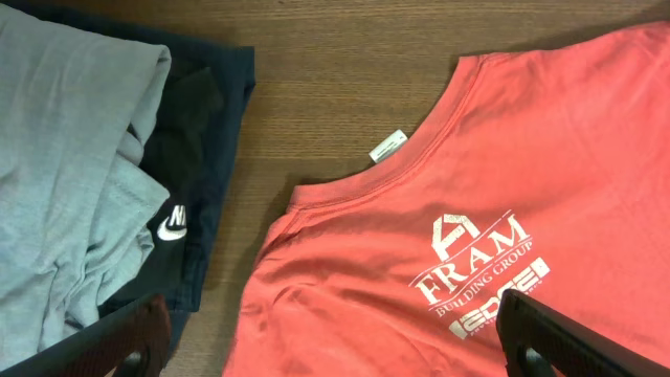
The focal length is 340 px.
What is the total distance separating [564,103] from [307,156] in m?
0.220

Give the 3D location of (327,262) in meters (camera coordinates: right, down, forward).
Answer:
(-0.007, 0.059, 0.276)

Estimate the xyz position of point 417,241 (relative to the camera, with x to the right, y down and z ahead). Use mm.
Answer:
(67, 43, 279)

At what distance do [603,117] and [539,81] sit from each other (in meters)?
0.062

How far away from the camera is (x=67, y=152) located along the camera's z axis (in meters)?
0.194

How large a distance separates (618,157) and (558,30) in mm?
118

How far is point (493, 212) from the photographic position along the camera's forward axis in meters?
0.280

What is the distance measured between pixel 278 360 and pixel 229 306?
59 millimetres

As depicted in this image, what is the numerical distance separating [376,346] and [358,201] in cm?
11.9

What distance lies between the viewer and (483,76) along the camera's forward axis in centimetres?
27.9

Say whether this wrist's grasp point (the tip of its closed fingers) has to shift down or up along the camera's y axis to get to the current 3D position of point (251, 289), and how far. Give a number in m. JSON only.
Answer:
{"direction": "down", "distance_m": 0.046}

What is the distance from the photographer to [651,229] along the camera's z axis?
0.282m

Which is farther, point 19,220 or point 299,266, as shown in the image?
point 299,266

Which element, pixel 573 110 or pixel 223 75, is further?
pixel 573 110

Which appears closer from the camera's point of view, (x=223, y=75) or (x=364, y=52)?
(x=223, y=75)

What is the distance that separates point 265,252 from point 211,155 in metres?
0.087

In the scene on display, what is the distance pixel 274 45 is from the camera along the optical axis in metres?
0.283

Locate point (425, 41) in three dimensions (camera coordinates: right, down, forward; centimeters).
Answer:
(7.6, -12.4, 28.4)

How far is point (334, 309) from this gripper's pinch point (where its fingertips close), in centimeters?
19.1

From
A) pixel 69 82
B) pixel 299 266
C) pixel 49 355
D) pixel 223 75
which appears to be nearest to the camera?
pixel 49 355

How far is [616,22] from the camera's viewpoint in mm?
286

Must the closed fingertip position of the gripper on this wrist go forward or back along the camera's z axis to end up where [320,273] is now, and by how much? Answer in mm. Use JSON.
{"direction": "forward", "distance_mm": 179}

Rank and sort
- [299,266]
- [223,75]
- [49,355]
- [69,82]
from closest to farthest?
[49,355] < [69,82] < [223,75] < [299,266]

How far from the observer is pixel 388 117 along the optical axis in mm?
282

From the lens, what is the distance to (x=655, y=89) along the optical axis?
28.1 cm

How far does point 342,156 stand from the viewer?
281 mm

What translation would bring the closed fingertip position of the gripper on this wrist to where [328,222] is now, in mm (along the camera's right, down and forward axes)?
(-5, -6, 182)
